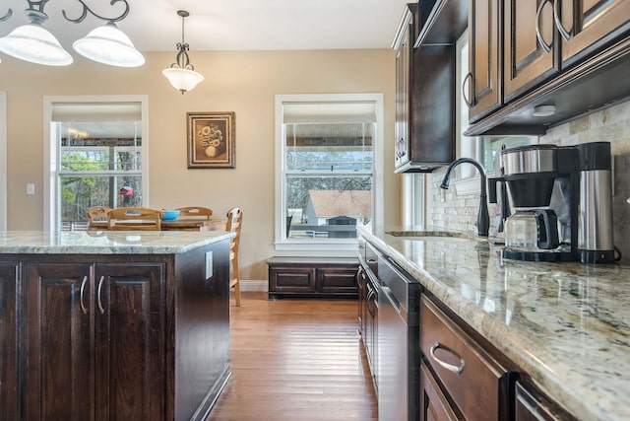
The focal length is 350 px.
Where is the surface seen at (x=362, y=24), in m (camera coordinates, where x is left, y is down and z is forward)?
(-0.51, -1.99, 3.79)

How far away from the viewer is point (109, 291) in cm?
141

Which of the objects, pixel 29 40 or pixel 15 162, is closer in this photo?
pixel 29 40

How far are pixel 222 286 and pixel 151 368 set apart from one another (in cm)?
67

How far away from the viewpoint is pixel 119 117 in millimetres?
4465

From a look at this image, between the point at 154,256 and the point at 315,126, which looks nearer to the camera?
the point at 154,256

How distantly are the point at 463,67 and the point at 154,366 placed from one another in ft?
7.87

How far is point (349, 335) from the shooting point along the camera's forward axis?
2848 mm

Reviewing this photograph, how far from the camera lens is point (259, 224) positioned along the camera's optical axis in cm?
444

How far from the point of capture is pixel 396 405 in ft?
3.78

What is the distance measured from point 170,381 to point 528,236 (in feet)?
4.57

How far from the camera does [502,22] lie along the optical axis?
3.83 ft

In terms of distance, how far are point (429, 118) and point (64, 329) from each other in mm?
2330

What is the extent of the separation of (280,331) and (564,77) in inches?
104

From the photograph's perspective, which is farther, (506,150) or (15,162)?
(15,162)

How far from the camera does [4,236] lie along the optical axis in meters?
1.78

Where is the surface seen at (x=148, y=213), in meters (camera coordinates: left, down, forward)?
(1.41, 0.03, 3.00)

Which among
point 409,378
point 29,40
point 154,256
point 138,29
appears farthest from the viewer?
point 138,29

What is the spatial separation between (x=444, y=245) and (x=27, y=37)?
2659mm

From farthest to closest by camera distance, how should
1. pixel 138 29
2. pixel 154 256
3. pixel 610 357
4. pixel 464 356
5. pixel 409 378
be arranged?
pixel 138 29
pixel 154 256
pixel 409 378
pixel 464 356
pixel 610 357

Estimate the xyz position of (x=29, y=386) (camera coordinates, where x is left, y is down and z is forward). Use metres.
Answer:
(1.16, 0.71, 1.44)

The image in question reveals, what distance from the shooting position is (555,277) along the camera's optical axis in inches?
32.7

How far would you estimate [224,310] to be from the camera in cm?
206
